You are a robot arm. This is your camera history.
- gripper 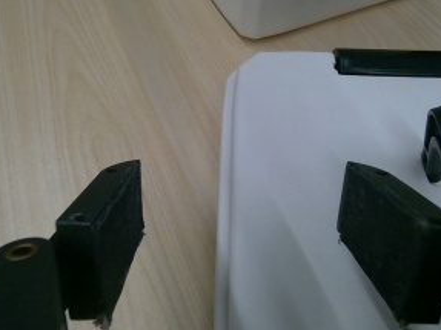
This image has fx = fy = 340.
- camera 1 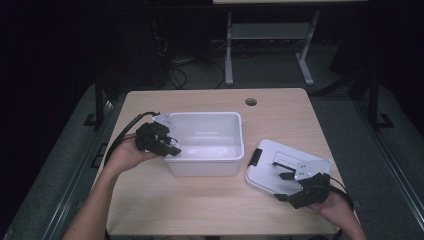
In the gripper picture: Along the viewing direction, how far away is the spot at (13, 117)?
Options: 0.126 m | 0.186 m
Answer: 0.186 m
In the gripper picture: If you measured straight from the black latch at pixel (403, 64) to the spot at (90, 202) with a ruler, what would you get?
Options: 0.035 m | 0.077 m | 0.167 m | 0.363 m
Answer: 0.167 m
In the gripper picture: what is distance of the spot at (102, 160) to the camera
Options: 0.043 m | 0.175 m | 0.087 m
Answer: 0.175 m
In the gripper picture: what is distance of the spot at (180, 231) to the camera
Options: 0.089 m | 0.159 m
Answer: 0.159 m
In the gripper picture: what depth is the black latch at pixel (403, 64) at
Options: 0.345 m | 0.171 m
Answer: 0.171 m
